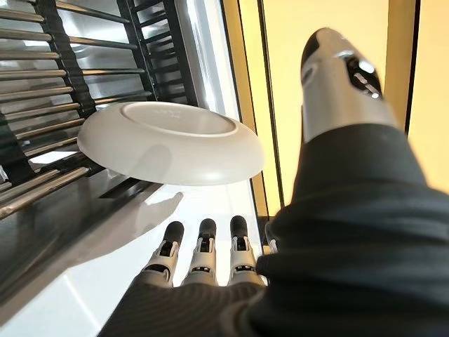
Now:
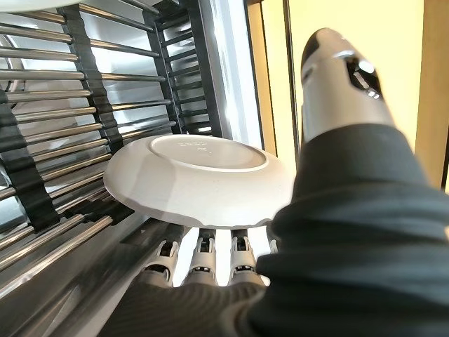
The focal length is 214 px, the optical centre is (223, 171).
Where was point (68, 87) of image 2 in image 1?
[34, 48]
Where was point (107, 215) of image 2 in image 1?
[82, 166]
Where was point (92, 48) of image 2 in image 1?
[59, 10]
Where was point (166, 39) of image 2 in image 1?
[136, 5]
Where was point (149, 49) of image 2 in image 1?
[119, 15]
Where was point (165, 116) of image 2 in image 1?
[140, 85]
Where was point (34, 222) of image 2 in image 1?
[11, 179]
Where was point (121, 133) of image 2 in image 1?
[93, 98]
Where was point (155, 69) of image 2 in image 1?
[126, 36]
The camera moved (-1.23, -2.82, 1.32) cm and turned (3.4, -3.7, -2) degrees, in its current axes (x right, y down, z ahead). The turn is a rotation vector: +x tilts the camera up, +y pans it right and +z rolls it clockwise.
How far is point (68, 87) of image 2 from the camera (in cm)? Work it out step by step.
In image 1: (34, 48)
Lens distortion: small
Without the rotation = (34, 48) rotated by (-3.4, 3.7, 2) degrees = (66, 64)
Disparity in y = 64 − 87 = -23 px
Pixels from centre = 64 − 171 = -107 px
Depth = (focal length × move down − pixels from centre × move ahead) ÷ disparity = (214 × (-2.82) − (-107) × 1.32) ÷ (-23) = (-603.48 − (-141.24)) ÷ (-23) = -462.24 ÷ (-23) = 20.1 cm
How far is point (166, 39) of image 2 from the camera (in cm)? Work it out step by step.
In image 1: (136, 5)
Lens distortion: small
Without the rotation = (136, 5) rotated by (-3.4, 3.7, 2) degrees = (160, 25)
Disparity in y = 25 − 39 = -14 px
Pixels from centre = 25 − 171 = -146 px
Depth = (focal length × move down − pixels from centre × move ahead) ÷ disparity = (214 × (-2.82) − (-146) × 1.32) ÷ (-14) = (-603.48 − (-192.72)) ÷ (-14) = -410.76 ÷ (-14) = 29.3 cm
